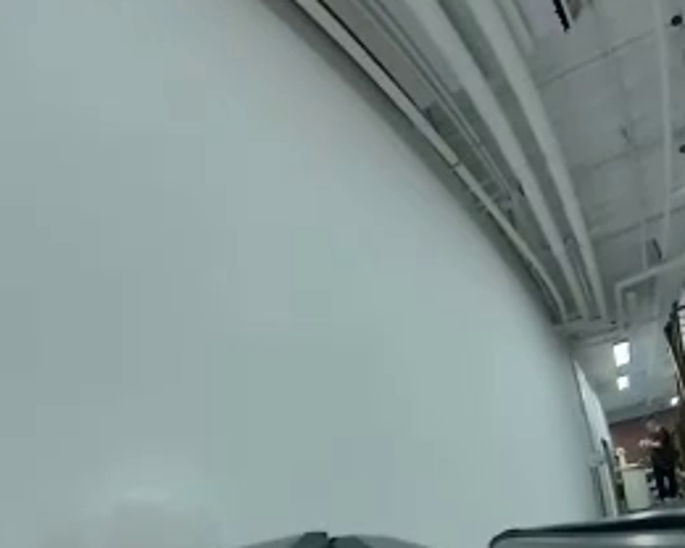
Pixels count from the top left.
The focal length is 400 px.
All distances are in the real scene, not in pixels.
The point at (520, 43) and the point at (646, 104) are 1.21 meters apart.
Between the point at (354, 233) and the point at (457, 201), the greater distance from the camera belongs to the point at (457, 201).
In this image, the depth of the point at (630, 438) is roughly 4.81 meters.
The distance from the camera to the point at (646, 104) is 2.01 meters.
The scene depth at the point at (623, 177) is 2.50 meters.
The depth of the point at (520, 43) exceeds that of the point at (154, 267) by 1.01 meters.
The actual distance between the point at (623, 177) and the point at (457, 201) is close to 1.56 meters.
